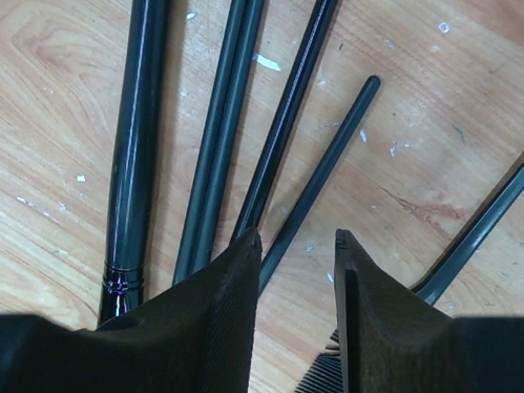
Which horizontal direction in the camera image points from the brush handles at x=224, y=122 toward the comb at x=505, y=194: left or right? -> Right.
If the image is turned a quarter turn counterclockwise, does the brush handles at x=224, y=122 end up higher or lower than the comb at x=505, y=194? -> Lower.
